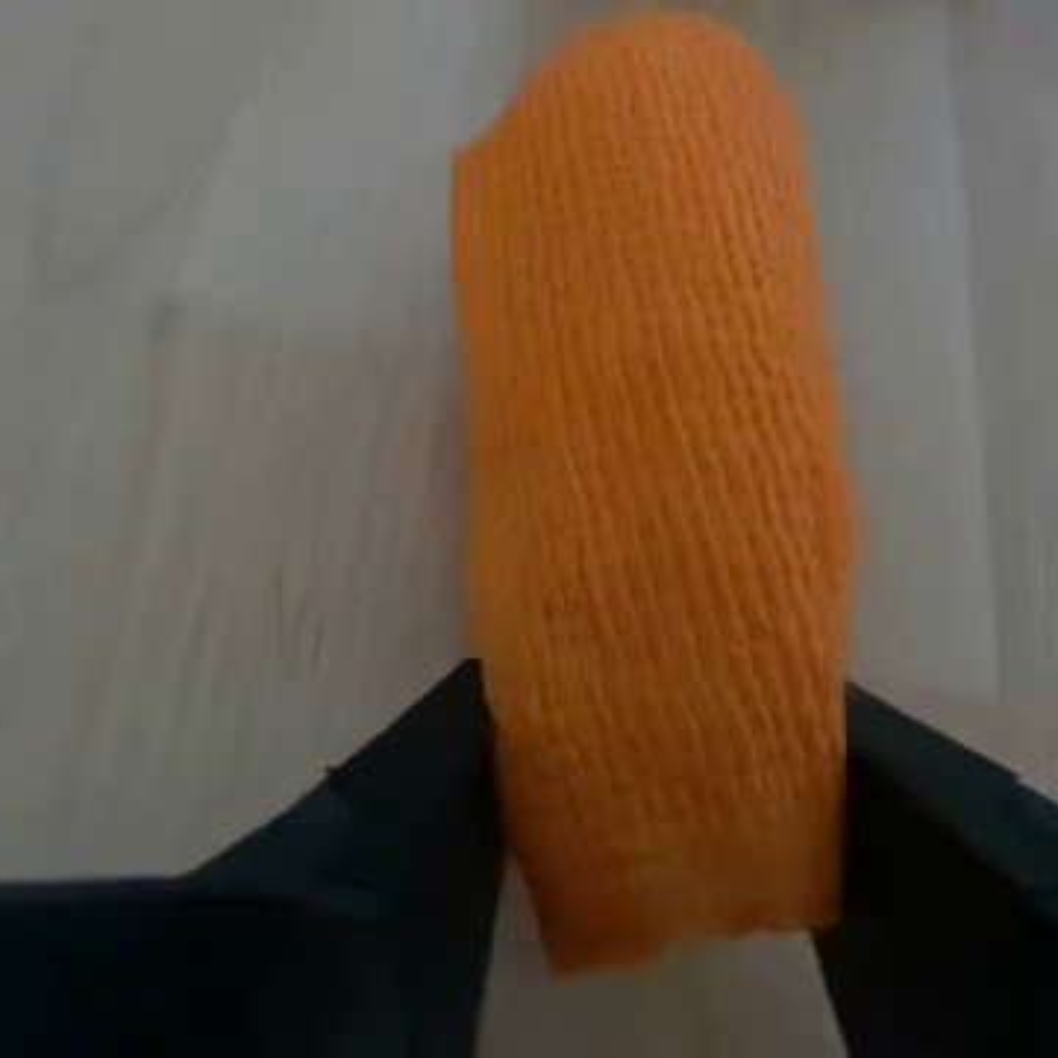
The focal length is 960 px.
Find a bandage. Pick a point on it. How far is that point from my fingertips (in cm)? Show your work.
Where the fingertips would meet: pixel (643, 694), depth ≈ 10.9 cm
Bandage: pixel (659, 530), depth ≈ 8.5 cm
Forward = object depth - fingertip depth = 8.5 - 10.9 = -2.4 cm
Right of the fingertips ≈ -0.1 cm
Down from the fingertips ≈ -1.9 cm
Distance = √(forward² + right² + down²) = √((-2.4)² + (-0.1)² + (-1.9)²) = 3.1 cm
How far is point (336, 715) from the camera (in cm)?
11.5
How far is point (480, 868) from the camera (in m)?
0.08
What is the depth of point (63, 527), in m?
0.12
